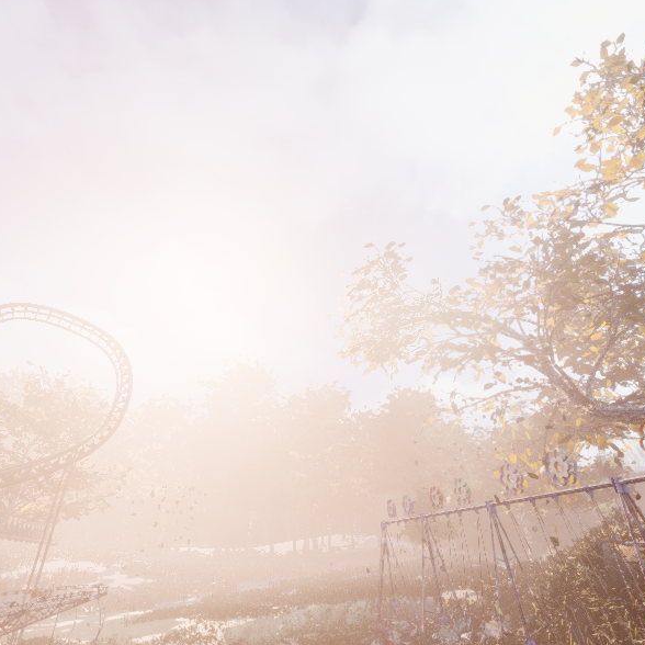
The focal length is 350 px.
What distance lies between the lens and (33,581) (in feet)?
135

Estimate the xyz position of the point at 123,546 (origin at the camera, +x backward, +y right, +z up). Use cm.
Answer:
(-6686, -3690, -4167)

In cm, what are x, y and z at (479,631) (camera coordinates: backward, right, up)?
(-2103, 928, -1816)

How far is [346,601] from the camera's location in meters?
29.1

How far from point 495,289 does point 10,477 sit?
37.1 meters

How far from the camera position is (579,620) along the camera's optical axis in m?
17.0

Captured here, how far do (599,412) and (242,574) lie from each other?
57764 millimetres

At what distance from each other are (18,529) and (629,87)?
214ft

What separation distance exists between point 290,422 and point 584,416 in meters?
54.5

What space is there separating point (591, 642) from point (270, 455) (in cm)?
6119

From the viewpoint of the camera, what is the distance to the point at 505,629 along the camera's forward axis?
73.8 feet

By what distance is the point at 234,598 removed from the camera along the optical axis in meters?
38.4

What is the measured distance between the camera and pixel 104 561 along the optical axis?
183 feet

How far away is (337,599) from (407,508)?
15561 mm

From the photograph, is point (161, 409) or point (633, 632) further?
point (161, 409)

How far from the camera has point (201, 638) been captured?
2295 centimetres

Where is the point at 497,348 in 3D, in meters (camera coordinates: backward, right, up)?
(-22.47, 11.27, -1.67)

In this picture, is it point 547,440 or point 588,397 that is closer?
point 588,397

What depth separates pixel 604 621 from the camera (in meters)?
15.6

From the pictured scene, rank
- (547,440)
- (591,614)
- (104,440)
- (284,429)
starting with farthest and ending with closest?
(284,429), (547,440), (104,440), (591,614)

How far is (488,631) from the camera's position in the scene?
21.5 m

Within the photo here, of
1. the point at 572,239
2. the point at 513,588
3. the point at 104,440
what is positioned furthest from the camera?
the point at 104,440
